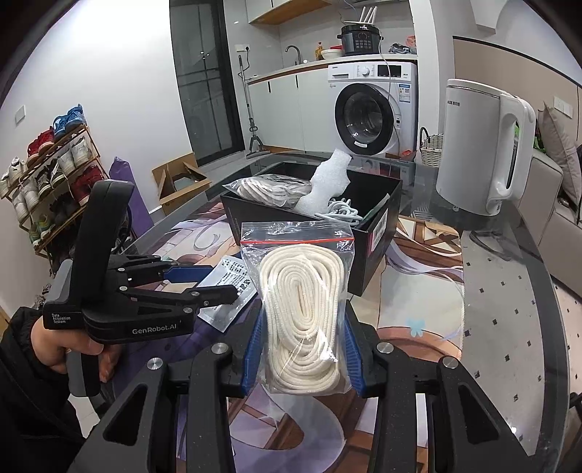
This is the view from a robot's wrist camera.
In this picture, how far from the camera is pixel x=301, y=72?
136.4 cm

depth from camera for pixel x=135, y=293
13.3 cm

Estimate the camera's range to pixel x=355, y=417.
12.1 cm

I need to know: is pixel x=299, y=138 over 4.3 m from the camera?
no

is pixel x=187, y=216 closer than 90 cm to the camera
yes

